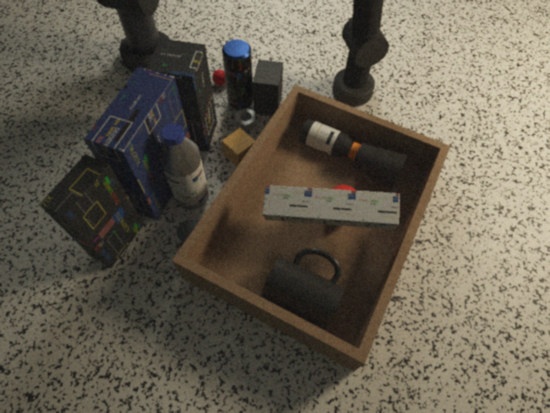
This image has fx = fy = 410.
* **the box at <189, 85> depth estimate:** 63.1 centimeters
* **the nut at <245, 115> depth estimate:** 81.2 centimeters
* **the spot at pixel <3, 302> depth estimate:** 63.0 centimeters
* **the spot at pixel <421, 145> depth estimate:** 71.4 centimeters
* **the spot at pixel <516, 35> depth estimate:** 95.7 centimeters
